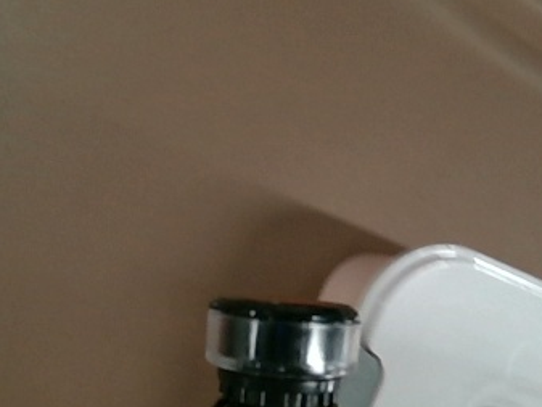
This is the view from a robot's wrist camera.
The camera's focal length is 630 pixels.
> Taking depth into account, what's the distance between the spot at 131,121 and the white box at 534,401?
365 millimeters
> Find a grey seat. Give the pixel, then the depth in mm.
not visible
> Camera-to-spot at 254,206 range?
519 millimeters
